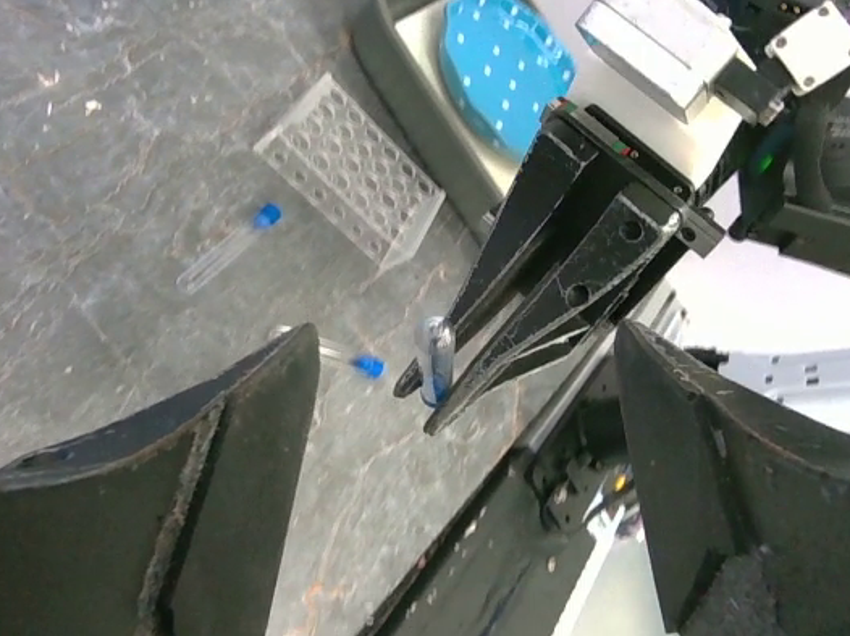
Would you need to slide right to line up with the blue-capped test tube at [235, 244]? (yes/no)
No.
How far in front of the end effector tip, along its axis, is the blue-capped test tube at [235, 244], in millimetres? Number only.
182
